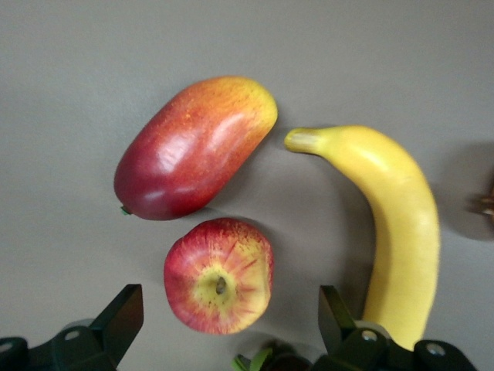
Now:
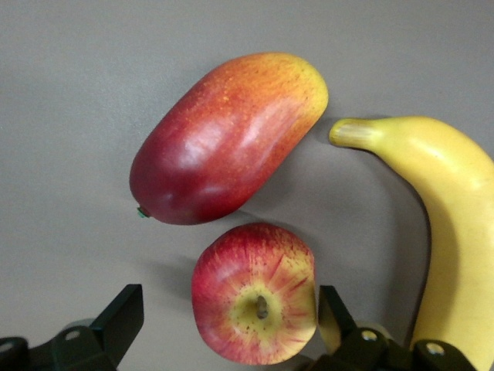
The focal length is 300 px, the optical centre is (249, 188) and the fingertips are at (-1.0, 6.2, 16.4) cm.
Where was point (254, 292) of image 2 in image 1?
[215, 273]
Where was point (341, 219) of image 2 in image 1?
[298, 214]
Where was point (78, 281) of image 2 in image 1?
[74, 273]
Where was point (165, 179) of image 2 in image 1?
[141, 183]
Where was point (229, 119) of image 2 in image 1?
[191, 132]
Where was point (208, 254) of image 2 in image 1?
[177, 243]
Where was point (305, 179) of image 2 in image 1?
[266, 180]
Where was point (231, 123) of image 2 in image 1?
[192, 135]
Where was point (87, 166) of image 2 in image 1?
[80, 173]
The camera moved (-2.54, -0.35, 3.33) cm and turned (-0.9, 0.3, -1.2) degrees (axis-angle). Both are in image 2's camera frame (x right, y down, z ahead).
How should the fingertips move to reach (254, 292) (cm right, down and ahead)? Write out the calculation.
Match in image 1: (215, 273)
Lens distortion: small
With the camera's turn undone = (215, 273) rotated by (0.9, -0.3, 1.2) degrees = (212, 267)
Disparity in x = 212 - 254 = -42 px
Pixels from centre = 212 - 249 = -37 px
Depth = (focal length × move right - pixels from centre × move ahead) / disparity = (300 × (-2.54) - (-37) × 3.33) / (-42) = (-762 - (-123.21)) / (-42) = -638.79 / (-42) = 15.2 cm
Right of the camera = (x - centre x) × depth / focal length = (254 - 249) × 15.2 / 300 = 0.3 cm
Down from the camera = (y - centre y) × depth / focal length = (292 - 188) × 15.2 / 300 = 5.3 cm
From the fingertips = (right, down, depth) - fingertips = (0.3, 5.3, 15.2) - (-1.0, 6.2, 16.4) = (1.3, -0.9, -1.2) cm
Between the fingers? maybe
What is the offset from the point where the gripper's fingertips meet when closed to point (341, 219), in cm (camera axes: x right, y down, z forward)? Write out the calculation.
Match in image 1: (298, 214)
Lens distortion: small
With the camera's turn undone = (298, 214) rotated by (0.9, -0.3, 1.2) degrees = (296, 210)
Disparity in x = 296 - 341 = -45 px
Pixels from centre = 296 - 249 = 47 px
Depth = (focal length × move right - pixels from centre × move ahead) / disparity = (300 × (-2.54) - 47 × 3.33) / (-45) = (-762 - 156.51) / (-45) = -918.51 / (-45) = 20.4 cm
Right of the camera = (x - centre x) × depth / focal length = (341 - 249) × 20.4 / 300 = 6.3 cm
Down from the camera = (y - centre y) × depth / focal length = (219 - 188) × 20.4 / 300 = 2.1 cm
From the fingertips = (right, down, depth) - fingertips = (6.3, 2.1, 20.4) - (-1.0, 6.2, 16.4) = (7.3, -4.1, 4.0) cm
Between the fingers? no
